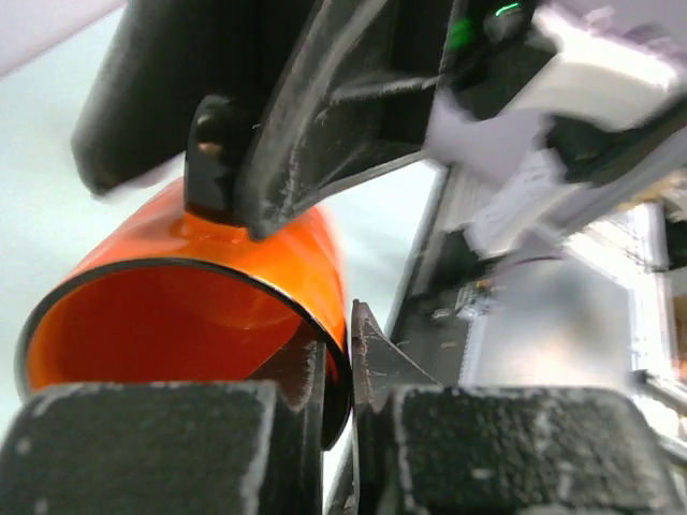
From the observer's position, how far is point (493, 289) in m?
0.790

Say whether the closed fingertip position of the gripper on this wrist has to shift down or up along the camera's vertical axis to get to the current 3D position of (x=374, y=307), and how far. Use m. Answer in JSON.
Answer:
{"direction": "down", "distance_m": 0.058}

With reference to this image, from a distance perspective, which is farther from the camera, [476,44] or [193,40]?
[476,44]

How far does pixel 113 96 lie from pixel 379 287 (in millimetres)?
624

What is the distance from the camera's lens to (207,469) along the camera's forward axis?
30mm

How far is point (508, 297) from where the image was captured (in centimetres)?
79.7

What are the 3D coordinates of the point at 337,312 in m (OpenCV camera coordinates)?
(-0.003, 0.014, 0.117)

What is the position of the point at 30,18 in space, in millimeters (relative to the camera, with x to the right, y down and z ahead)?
(-477, -365, 628)

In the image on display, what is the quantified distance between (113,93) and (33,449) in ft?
0.286

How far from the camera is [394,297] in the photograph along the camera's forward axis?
0.705 meters

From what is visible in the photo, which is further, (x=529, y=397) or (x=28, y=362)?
(x=28, y=362)

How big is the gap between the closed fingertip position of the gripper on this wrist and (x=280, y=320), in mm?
31

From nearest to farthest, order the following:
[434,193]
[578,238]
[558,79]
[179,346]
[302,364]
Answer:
[302,364] → [179,346] → [558,79] → [434,193] → [578,238]

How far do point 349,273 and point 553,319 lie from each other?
0.428 m

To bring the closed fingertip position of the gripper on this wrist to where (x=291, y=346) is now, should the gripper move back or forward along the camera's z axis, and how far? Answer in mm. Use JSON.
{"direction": "back", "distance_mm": 49}

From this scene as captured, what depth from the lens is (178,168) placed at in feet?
2.177

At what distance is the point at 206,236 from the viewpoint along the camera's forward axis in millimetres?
105

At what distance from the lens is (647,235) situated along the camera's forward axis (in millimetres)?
1086

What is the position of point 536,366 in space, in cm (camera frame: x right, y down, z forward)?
(33.7, 18.8, 74.3)

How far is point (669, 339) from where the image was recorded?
934mm

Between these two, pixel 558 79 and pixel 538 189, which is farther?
pixel 538 189

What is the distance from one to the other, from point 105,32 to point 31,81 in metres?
0.171

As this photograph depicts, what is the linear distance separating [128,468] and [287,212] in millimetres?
73

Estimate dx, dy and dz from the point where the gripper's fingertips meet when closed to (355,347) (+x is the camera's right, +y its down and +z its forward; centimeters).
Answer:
(0.4, 0.3, -4.9)

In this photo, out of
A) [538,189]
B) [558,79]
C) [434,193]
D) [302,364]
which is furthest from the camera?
[434,193]

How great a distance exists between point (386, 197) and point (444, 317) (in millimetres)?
254

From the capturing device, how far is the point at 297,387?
75mm
